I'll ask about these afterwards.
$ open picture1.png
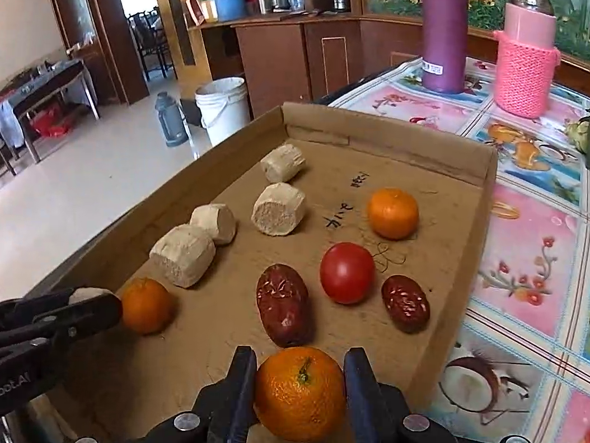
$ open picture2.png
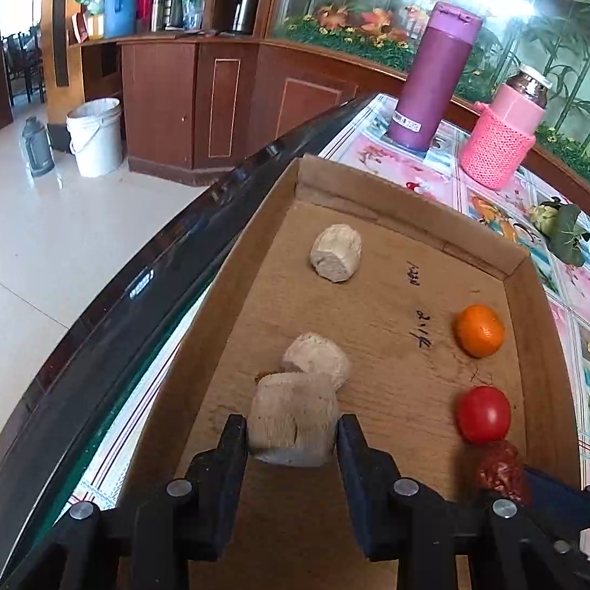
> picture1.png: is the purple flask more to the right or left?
right
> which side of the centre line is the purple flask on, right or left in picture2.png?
right
